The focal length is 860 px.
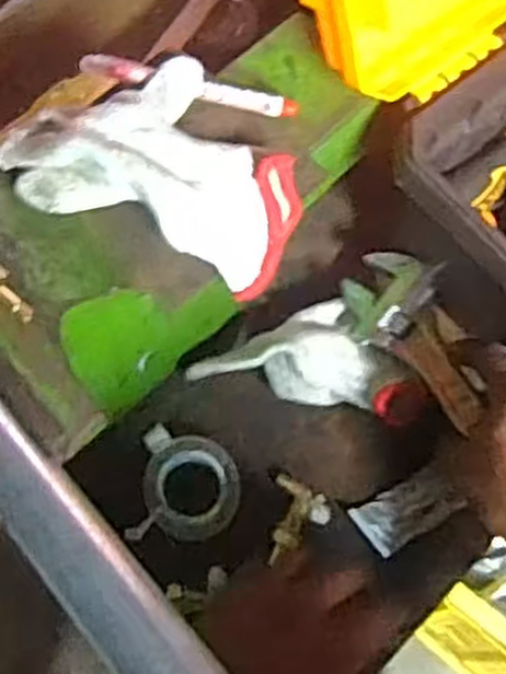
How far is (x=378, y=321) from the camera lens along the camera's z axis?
23.37 inches

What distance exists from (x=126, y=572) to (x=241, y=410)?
10.65 inches

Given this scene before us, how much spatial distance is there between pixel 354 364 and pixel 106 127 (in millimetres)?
244

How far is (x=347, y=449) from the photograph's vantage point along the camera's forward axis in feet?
2.03

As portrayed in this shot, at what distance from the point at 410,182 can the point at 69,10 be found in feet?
1.27

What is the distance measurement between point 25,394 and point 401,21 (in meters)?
0.31

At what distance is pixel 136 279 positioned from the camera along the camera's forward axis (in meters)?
0.46

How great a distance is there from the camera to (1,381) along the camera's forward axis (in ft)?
1.24

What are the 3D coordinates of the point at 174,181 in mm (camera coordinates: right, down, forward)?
(-41, -81, 439)

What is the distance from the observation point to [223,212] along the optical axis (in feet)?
1.50

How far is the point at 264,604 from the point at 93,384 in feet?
0.51

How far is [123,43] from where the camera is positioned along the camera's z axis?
2.443 feet

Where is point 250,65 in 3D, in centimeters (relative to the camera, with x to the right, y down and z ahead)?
(-0.1, -17.7, 54.1)

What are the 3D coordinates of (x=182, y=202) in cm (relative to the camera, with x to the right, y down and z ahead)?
(-3.7, -7.0, 44.3)

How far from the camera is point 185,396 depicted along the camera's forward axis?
0.60 metres

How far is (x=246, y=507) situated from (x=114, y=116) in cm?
28.1

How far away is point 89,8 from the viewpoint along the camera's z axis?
0.74 metres

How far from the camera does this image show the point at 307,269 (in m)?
0.66
